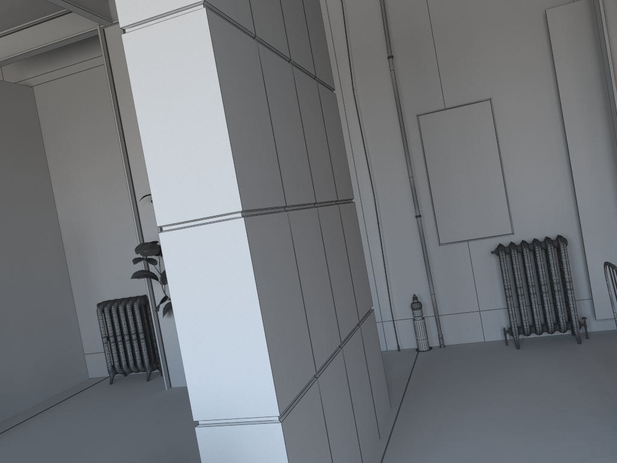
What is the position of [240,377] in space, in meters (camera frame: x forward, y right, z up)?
(2.14, -0.27, -0.58)

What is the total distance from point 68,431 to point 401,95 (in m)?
4.50

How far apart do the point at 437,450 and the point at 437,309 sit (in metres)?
2.32

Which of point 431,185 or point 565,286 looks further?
point 431,185

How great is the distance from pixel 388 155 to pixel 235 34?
3389 millimetres

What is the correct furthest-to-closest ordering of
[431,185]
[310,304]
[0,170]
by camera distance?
[0,170] > [431,185] > [310,304]

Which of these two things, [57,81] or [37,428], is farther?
[57,81]

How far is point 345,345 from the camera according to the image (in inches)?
124

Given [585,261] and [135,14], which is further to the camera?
[585,261]

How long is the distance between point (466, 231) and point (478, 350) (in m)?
1.15

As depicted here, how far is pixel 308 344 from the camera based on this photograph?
2.54m

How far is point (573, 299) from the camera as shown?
4.77m

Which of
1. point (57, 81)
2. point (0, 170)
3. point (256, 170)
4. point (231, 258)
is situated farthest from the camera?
point (57, 81)

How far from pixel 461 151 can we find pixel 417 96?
2.30ft

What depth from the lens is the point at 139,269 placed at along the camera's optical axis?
6.48 m

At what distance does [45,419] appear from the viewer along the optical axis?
211 inches

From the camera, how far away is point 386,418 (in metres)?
3.86

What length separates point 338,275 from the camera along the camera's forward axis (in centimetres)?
325

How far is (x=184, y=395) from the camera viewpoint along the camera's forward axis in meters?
5.34

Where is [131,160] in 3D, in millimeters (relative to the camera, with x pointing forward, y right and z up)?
(5647, -1869, 755)

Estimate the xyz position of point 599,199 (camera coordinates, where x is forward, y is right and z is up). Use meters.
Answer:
(4.79, 2.61, 0.29)

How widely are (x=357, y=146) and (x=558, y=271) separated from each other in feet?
7.58

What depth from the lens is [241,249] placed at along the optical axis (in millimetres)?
2090
